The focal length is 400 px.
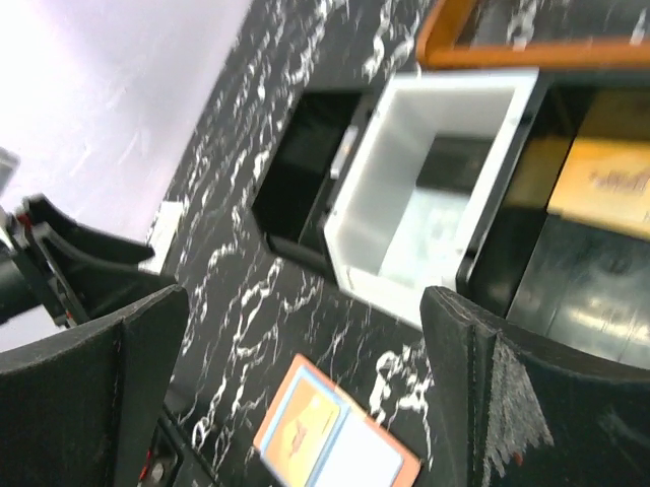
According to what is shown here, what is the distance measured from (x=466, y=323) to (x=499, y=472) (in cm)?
3.4

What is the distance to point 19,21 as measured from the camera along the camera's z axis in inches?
22.64

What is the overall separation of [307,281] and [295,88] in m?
0.29

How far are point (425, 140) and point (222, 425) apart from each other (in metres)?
0.38

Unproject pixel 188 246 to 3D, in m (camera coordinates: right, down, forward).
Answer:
(-0.217, -0.002, 0.629)

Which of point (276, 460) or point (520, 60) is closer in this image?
point (520, 60)

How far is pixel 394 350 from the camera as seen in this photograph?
33.9 centimetres

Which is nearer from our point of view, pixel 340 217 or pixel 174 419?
pixel 340 217

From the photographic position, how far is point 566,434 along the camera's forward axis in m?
0.06

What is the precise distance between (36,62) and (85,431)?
0.72 m

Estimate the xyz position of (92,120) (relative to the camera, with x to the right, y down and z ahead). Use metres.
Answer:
(-0.389, -0.213, 0.662)

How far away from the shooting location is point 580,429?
0.06 m

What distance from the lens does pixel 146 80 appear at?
27.47 inches

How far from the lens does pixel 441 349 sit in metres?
0.12

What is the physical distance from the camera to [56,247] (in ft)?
0.96

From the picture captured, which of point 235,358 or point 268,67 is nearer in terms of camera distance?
point 235,358

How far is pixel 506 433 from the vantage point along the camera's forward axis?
83 millimetres
